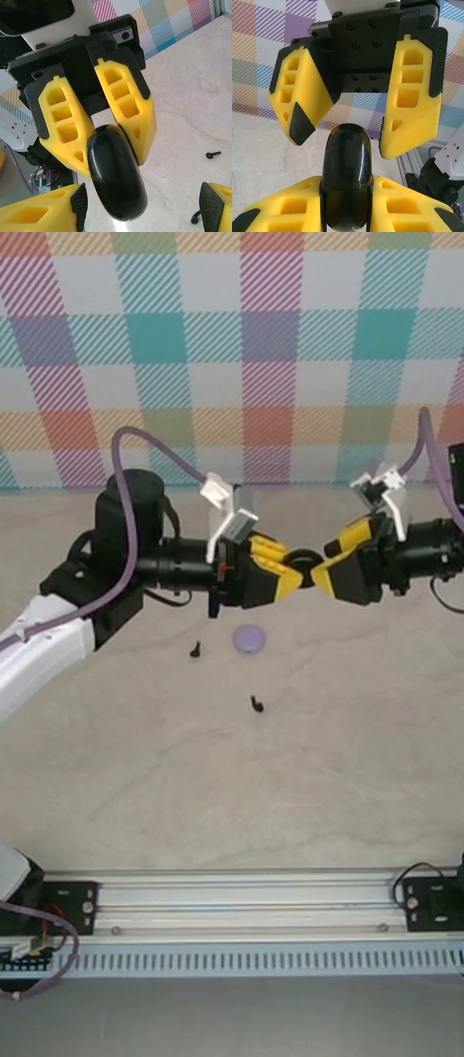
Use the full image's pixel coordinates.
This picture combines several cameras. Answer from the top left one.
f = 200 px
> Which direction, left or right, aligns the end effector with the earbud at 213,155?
right
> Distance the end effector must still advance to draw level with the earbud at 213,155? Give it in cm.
29.6
